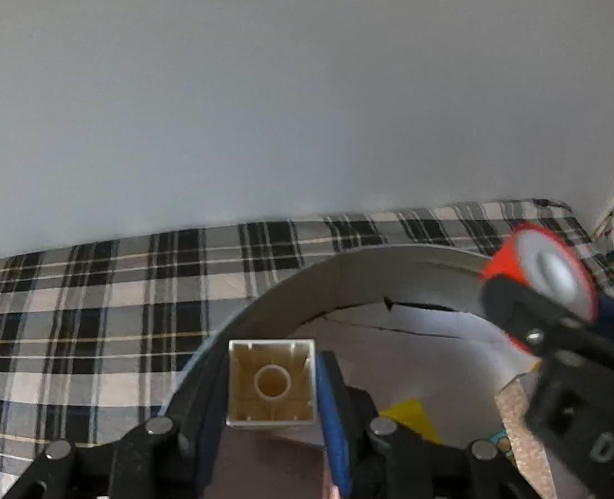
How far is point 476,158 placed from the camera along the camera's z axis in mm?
283

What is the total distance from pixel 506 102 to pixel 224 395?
306mm

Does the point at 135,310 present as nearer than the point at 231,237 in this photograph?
Yes

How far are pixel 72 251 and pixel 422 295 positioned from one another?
0.264 m

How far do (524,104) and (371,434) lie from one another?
0.312 metres

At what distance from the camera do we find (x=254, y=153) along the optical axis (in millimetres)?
229

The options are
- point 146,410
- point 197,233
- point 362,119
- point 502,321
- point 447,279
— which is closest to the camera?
point 502,321

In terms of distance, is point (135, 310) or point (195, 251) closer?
point (135, 310)

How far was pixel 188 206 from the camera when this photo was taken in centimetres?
24.4

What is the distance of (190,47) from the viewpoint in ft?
0.537

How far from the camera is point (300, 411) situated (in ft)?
0.354

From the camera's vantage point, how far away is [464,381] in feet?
0.614

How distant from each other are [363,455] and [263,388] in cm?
5.0

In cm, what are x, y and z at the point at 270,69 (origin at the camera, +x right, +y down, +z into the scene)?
(-2.0, -11.1, 18.8)

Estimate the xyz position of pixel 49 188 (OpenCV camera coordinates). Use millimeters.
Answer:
(-184, -49, 193)

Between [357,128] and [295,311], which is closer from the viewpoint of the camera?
[295,311]

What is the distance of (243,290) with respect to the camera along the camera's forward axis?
0.733ft

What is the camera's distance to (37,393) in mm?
146

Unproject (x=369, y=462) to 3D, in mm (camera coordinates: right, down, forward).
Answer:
(16, 50, 68)

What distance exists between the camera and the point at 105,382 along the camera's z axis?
163 millimetres

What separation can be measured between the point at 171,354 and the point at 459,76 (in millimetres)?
280

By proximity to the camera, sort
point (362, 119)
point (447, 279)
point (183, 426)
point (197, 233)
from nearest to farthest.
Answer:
point (183, 426) → point (447, 279) → point (362, 119) → point (197, 233)

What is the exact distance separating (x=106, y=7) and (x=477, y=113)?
277 mm
